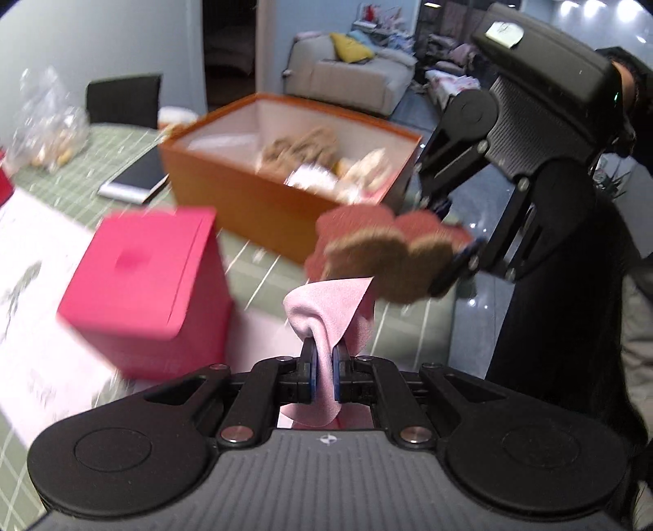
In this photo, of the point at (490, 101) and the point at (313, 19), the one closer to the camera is the point at (490, 101).
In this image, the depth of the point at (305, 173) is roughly 32.1 cm.
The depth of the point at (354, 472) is 4.8 cm.
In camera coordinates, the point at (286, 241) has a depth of 33.0 cm.
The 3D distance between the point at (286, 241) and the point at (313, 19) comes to 295.5 cm.
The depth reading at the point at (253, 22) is 236.2 cm.
